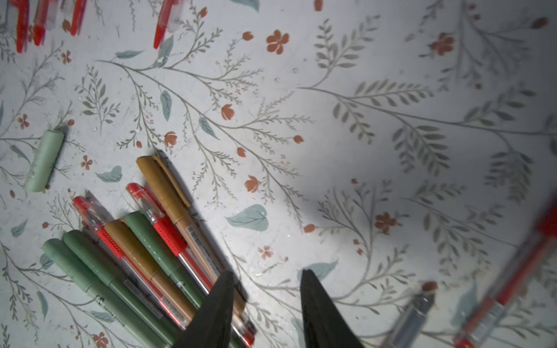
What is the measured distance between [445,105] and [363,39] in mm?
67

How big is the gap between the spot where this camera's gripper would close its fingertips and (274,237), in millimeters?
53

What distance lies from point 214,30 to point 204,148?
0.086m

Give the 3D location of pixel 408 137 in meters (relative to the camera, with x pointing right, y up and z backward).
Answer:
(0.093, 0.021, -0.130)

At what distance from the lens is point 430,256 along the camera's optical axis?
0.423 feet

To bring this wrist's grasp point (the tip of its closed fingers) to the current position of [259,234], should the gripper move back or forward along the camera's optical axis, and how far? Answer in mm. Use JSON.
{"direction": "forward", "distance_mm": 55}

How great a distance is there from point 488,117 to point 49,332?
0.401m

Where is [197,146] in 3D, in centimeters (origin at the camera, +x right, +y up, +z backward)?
(-5.9, 1.8, -15.8)

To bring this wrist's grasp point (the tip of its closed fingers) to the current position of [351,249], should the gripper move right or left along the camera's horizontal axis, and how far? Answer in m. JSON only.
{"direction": "right", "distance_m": 0.057}

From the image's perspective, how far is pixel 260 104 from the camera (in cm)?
14.7

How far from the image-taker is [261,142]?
148mm

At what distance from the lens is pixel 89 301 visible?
18.2 cm

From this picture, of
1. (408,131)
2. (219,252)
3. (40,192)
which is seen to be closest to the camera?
(408,131)

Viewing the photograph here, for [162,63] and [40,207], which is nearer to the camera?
[162,63]

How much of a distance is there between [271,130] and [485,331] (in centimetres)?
18.3

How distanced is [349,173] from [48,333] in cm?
31.5

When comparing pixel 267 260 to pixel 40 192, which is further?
pixel 40 192

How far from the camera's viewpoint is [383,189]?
0.133 meters

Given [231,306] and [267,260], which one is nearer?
[231,306]

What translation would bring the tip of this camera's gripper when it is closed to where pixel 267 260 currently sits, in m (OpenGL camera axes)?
(-0.002, -0.014, -0.054)

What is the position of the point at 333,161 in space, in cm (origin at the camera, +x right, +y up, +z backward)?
(4.5, 0.6, -13.9)

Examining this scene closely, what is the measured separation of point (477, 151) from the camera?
0.403 ft

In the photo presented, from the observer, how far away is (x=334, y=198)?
0.139 metres

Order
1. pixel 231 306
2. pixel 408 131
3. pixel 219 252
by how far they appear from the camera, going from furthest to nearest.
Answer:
pixel 219 252 > pixel 408 131 > pixel 231 306

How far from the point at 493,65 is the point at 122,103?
0.270m

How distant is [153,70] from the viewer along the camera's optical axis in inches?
6.41

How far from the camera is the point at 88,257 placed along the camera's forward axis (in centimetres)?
16.7
